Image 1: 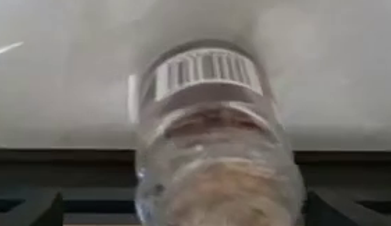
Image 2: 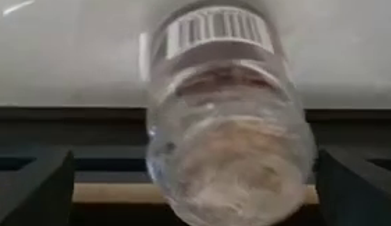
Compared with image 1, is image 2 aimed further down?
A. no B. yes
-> B
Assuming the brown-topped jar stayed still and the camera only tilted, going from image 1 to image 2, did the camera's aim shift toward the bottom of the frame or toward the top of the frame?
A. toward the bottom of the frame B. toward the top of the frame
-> A
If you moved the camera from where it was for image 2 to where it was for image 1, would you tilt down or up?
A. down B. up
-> B
